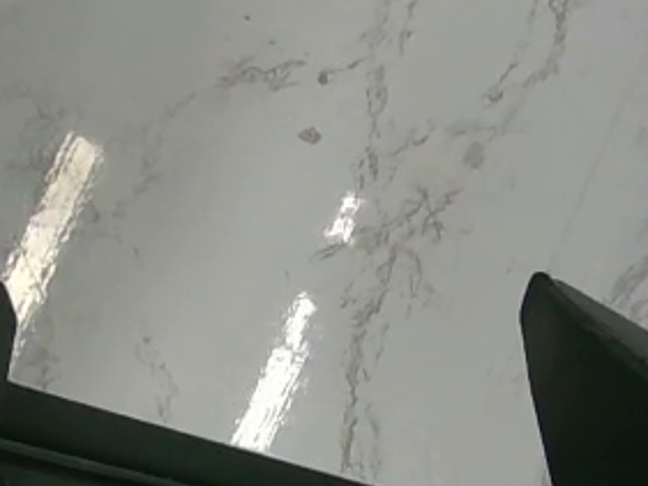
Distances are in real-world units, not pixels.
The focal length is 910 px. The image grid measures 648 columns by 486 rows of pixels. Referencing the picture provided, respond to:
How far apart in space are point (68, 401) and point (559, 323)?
27.5 cm

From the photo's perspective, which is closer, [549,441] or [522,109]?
[549,441]

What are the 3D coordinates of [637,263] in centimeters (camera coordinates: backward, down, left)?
(-52.0, 1.1, -17.6)

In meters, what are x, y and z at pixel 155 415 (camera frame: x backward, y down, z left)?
(-0.384, 0.073, 0.072)

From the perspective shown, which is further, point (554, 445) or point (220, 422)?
point (220, 422)

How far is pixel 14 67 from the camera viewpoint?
0.317 metres

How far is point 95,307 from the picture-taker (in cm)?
35.7

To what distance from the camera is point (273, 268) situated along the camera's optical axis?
396mm

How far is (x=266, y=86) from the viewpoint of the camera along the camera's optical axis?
0.372 m

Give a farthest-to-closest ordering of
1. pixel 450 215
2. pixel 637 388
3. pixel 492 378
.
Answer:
pixel 492 378 > pixel 450 215 > pixel 637 388

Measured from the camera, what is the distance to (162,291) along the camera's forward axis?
371 millimetres

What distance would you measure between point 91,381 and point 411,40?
0.202 metres

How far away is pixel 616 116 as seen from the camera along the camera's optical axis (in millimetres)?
483

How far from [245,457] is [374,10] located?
0.682 ft

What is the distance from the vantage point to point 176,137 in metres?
0.357

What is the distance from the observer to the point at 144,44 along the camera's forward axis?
1.114ft

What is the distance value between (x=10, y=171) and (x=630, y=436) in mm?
271

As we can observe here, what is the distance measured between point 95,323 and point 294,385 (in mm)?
102

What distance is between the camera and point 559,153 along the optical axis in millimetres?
468

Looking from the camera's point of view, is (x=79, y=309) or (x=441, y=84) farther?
(x=441, y=84)

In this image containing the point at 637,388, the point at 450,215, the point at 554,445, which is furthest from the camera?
the point at 450,215

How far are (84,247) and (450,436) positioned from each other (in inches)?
8.91

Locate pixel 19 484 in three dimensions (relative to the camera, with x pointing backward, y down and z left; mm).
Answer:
(-357, 96, 121)
